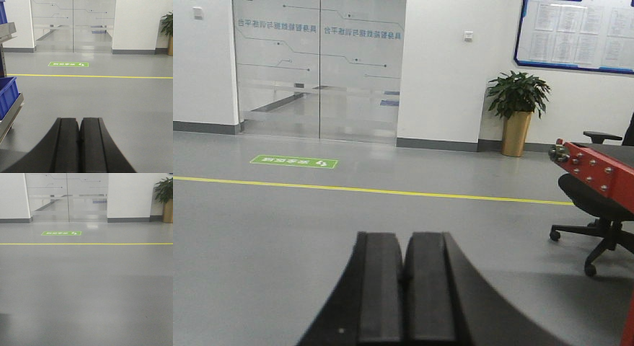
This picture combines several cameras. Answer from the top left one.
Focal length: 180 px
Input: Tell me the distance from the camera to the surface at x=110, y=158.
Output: 0.09 m
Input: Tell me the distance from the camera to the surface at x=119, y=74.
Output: 2.95 m
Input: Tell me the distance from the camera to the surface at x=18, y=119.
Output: 1.72 m
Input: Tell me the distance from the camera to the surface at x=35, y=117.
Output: 1.76 m
